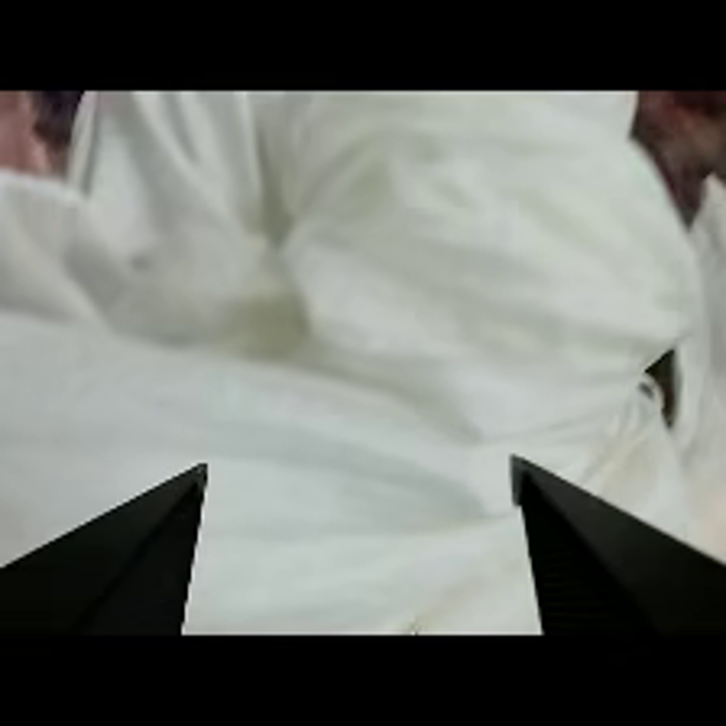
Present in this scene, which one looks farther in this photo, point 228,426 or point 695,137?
point 695,137

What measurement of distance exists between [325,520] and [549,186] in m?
0.230

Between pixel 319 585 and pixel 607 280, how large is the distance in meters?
0.255

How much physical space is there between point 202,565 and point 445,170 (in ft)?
0.770

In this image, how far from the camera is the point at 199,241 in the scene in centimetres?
38.1

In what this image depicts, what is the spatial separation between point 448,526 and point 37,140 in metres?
0.278

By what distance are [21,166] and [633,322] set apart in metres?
0.355

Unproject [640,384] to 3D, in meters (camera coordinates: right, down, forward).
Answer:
(0.188, 0.006, 0.487)

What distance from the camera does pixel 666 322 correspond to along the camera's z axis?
1.609 feet

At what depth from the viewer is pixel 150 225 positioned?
38.1cm

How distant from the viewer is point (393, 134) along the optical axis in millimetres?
391

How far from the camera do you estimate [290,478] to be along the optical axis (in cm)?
37.1

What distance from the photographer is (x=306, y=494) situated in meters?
0.373

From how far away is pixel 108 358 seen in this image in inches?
14.89

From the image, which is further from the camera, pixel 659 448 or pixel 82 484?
pixel 659 448

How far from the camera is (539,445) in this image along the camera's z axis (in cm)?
45.1

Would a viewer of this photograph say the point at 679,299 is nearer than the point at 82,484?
No

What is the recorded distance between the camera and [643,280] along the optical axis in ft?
1.584

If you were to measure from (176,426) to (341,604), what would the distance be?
114 millimetres

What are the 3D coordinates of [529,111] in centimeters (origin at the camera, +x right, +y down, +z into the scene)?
(10.2, -14.2, 41.8)

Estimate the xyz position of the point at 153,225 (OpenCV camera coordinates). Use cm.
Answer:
(-9.1, -7.3, 38.1)
